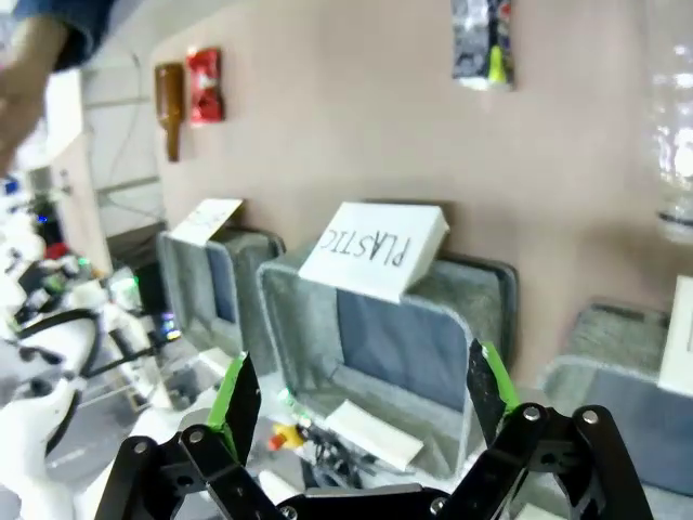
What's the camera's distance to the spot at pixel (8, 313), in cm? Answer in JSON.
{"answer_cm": 48}

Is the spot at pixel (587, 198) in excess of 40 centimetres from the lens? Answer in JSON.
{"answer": false}

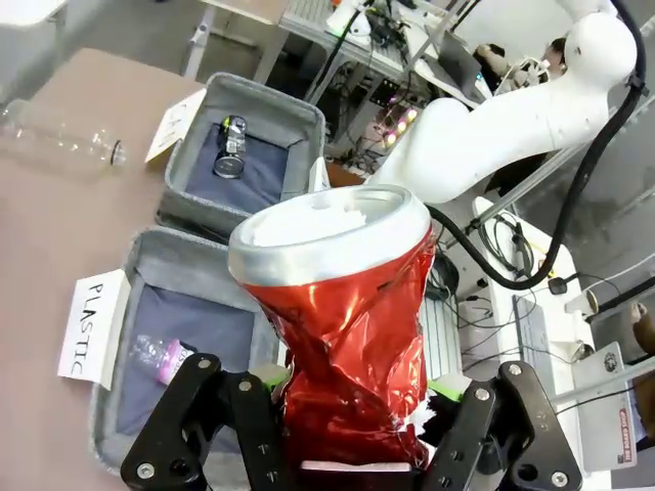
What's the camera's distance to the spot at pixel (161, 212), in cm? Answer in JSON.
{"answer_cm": 52}

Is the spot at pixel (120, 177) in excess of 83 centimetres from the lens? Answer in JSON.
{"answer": false}

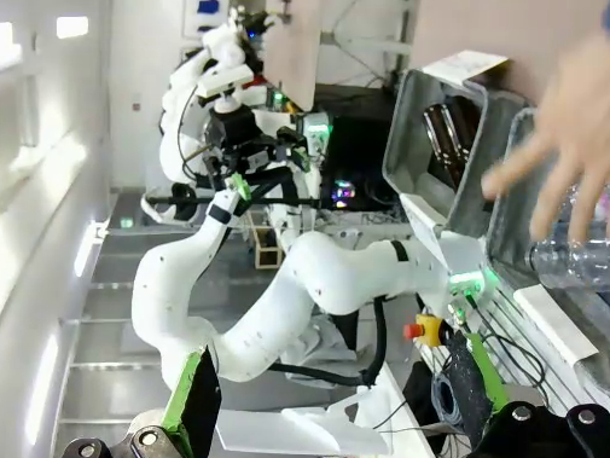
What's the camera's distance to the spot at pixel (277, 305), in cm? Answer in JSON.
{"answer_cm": 79}

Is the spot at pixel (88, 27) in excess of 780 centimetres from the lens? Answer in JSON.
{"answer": false}

